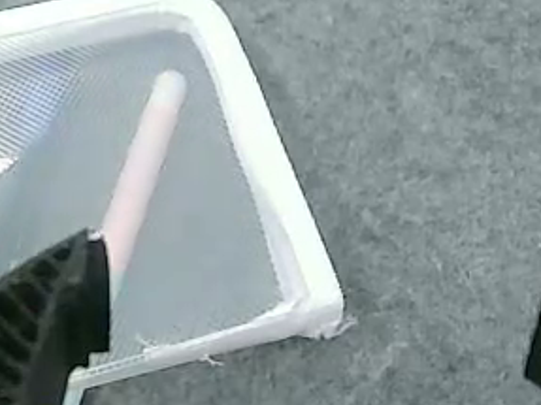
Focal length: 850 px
1. What distance separates the pen near (142, 155) from the camera? Reply in plain English.
Somewhere near 28.0 cm.
2. Measure how far the surface at (236, 142) and the surface at (200, 343) are from each other. Reply in plain English.
Around 6.6 cm.
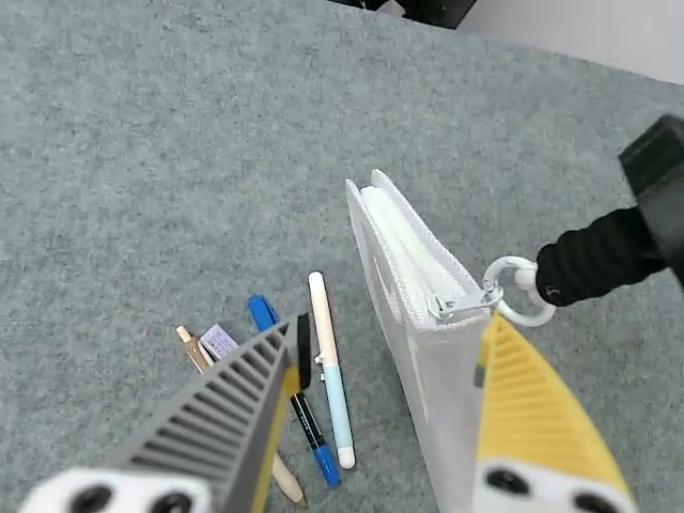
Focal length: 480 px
3. What distance separates the surface at (454, 153) from the camera? Reply in plain English.
Somewhere near 48.3 cm.
4. Measure how far the surface at (191, 18) and the surface at (100, 355) are from each other. Reply in plain English.
Around 30.3 cm.
